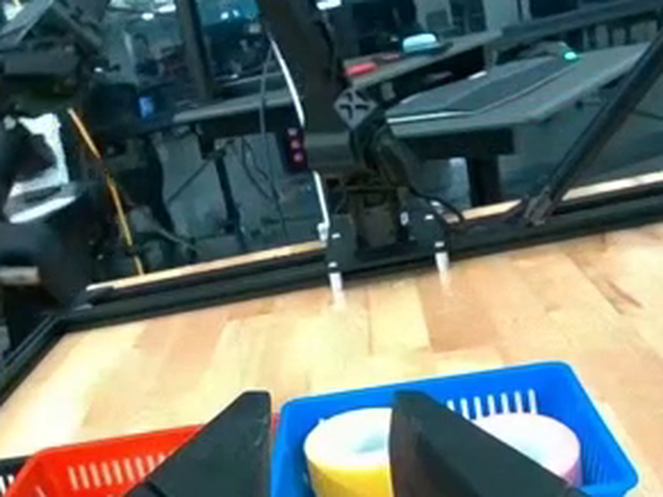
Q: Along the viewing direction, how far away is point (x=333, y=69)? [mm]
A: 697 millimetres
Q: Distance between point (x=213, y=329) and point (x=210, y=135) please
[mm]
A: 879 millimetres
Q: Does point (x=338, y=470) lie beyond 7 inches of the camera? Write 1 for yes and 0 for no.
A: 1
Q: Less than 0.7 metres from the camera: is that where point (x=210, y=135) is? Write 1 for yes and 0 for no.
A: 0
